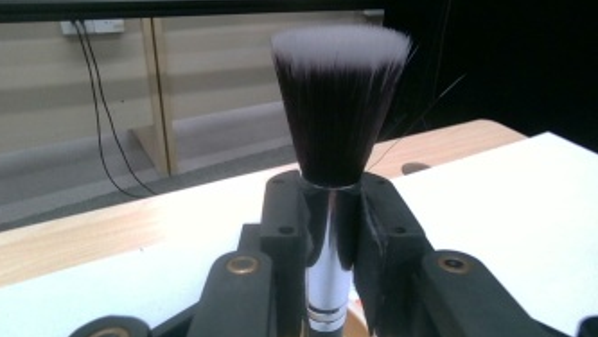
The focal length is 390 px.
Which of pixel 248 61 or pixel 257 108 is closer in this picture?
pixel 248 61

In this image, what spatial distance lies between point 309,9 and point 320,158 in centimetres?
112.8

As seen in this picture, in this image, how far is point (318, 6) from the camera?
1133 millimetres

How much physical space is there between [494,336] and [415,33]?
145.8 cm

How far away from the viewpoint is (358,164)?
0.279 ft

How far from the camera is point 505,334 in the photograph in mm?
52

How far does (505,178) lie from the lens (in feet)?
1.559

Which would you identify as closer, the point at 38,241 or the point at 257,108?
the point at 38,241

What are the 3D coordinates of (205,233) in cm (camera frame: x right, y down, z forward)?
(-8.4, 5.9, 34.6)

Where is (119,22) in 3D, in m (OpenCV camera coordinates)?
(-0.547, -0.446, 1.180)

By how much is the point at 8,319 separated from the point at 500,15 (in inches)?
54.33

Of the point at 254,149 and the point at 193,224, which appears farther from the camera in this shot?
the point at 254,149

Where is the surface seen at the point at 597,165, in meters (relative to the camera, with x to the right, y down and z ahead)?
(0.395, -0.003, 0.523)

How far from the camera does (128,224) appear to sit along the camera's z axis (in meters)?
0.375

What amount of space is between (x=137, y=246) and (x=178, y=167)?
1.292 metres

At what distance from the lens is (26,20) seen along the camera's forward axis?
2.494 ft

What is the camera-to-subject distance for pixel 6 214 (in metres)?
1.267

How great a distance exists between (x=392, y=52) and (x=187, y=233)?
0.328 meters

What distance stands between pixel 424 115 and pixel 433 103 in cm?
7.0

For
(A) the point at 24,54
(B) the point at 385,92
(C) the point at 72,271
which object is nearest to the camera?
(B) the point at 385,92

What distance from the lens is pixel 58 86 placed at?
1.169 m

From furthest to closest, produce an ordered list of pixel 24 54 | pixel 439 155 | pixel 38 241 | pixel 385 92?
1. pixel 24 54
2. pixel 439 155
3. pixel 38 241
4. pixel 385 92

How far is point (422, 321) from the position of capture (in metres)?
0.071
